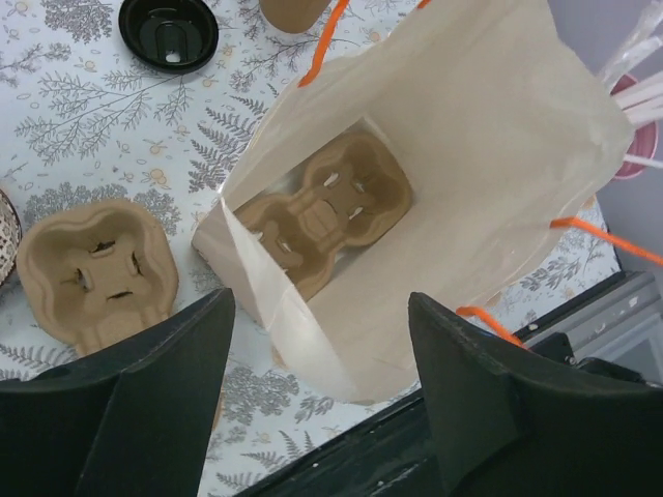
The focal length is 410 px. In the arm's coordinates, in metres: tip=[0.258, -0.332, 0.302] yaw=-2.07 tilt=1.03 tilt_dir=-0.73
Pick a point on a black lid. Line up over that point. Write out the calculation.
Black lid: at (171, 35)
Spot straight below the gripper: (224, 297)
Gap right in the picture: about -0.062 m
Gap up in the picture: about 0.258 m
Picture right, in the arm's axes = (cos(yaw), sin(yaw)) = (cos(-2.07), sin(-2.07)) = (-0.479, -0.878)
Picture up, in the arm's axes = (-sin(yaw), cos(yaw)) = (0.878, -0.479)
Move = gap right * picture right + gap up * picture up = -0.062 * (-0.479, -0.878) + 0.258 * (0.878, -0.479) = (0.256, -0.069) m
Target = tip + move = (0.258, -0.332) + (0.256, -0.069) = (0.514, -0.401) m
Distance to move = sqrt(0.256^2 + (-0.069)^2) = 0.265 m
Lined up before the move (within 0.02 m)? 0.265 >= 0.02, so no
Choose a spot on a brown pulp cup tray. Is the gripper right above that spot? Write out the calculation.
Brown pulp cup tray: at (355, 194)
Spot straight below the gripper: (224, 297)
Gap right in the picture: about 0.140 m
Gap up in the picture: about 0.115 m
Picture right, in the arm's axes = (cos(yaw), sin(yaw)) = (cos(-2.07), sin(-2.07)) = (-0.479, -0.878)
Picture up, in the arm's axes = (-sin(yaw), cos(yaw)) = (0.878, -0.479)
Move = gap right * picture right + gap up * picture up = 0.140 * (-0.479, -0.878) + 0.115 * (0.878, -0.479) = (0.034, -0.178) m
Target = tip + move = (0.258, -0.332) + (0.034, -0.178) = (0.292, -0.510) m
Distance to move = sqrt(0.034^2 + (-0.178)^2) = 0.181 m
Lined up (within 0.02 m)? 0.181 >= 0.02, so no
